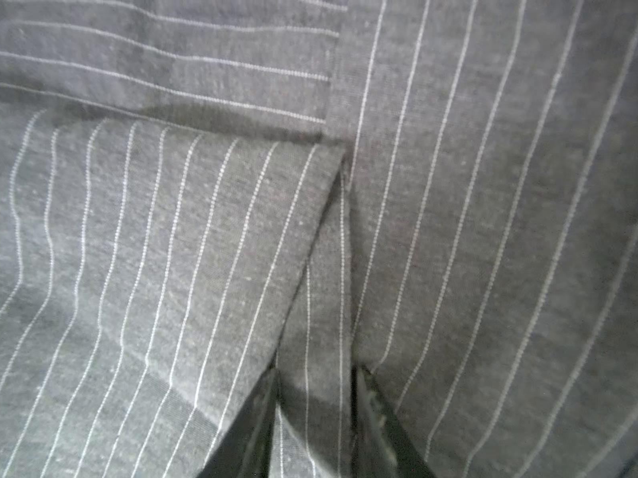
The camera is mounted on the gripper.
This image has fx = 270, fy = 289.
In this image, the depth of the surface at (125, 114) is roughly 3.9 in.
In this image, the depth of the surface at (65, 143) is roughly 3.7 in.
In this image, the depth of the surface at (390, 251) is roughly 3.3 in.
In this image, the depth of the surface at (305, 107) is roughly 3.4 in.
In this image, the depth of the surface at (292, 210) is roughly 3.3 in.
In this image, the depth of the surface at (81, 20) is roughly 3.9 in.
